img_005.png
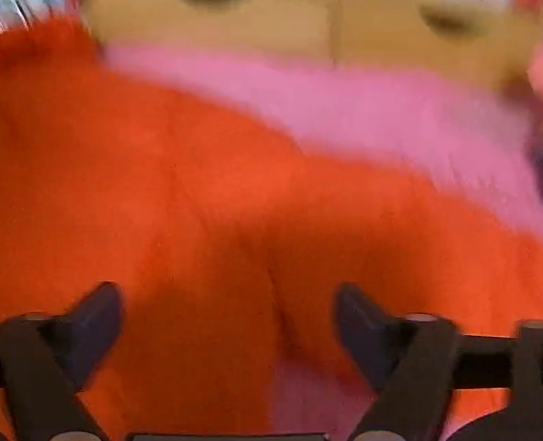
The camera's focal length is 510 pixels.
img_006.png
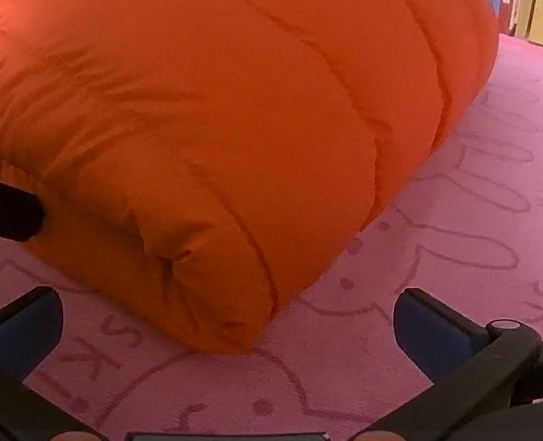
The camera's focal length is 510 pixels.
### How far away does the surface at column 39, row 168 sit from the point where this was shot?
0.141 m

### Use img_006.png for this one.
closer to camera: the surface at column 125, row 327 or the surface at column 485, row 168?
The surface at column 125, row 327

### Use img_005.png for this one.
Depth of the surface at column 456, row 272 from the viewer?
0.252 m

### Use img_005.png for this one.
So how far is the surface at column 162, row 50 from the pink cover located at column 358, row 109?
0.200 m

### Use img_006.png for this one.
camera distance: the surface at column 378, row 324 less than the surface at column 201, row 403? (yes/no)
No

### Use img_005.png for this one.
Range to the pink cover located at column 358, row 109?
0.432 m

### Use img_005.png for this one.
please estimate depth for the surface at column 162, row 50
0.482 m

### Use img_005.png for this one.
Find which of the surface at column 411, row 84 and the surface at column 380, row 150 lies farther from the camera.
The surface at column 411, row 84

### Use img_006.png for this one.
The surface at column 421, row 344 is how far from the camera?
0.115 m

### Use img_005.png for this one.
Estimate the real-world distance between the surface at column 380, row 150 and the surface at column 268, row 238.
0.167 m

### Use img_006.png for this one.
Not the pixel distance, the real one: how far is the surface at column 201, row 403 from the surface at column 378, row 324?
0.069 m

